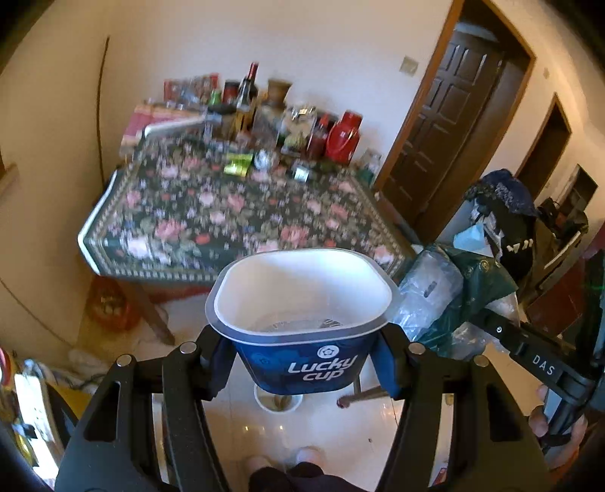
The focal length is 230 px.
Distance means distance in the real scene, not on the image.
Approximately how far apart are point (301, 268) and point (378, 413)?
1189 mm

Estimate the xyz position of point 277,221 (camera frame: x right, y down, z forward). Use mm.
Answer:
(-53, -50, 511)

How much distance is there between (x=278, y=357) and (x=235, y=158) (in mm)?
651

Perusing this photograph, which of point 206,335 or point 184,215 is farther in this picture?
point 184,215

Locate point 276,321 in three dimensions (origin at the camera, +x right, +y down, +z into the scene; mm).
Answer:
(-15, 44, 128)

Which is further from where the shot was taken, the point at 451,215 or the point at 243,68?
the point at 451,215

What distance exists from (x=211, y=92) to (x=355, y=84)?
64.3 cm

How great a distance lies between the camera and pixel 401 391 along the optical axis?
62 mm

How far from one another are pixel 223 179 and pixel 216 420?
918 mm

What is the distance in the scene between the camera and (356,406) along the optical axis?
2.967 feet

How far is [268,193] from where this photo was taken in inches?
22.64

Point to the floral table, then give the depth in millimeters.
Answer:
(227, 223), 471 millimeters

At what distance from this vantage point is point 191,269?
17.27 inches

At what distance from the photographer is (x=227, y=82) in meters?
0.695

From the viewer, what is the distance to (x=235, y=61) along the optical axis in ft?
2.376

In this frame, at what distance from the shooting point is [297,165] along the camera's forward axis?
648 millimetres

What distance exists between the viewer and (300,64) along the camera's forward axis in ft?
2.561

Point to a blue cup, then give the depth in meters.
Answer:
(303, 314), 0.132 meters

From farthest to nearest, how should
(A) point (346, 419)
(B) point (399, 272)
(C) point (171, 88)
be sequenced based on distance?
(A) point (346, 419)
(C) point (171, 88)
(B) point (399, 272)
